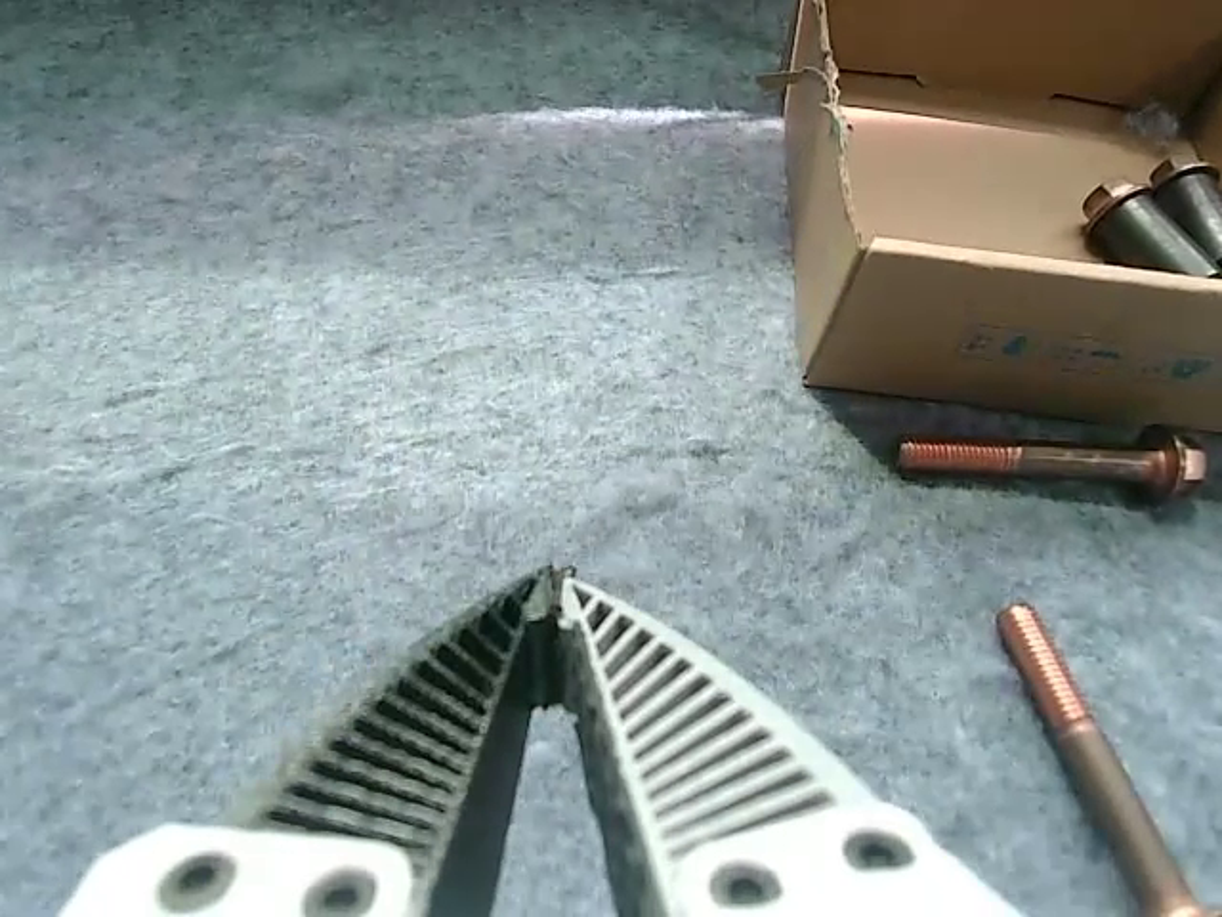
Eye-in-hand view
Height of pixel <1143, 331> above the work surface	1.5 in.
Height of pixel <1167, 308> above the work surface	1.8 in.
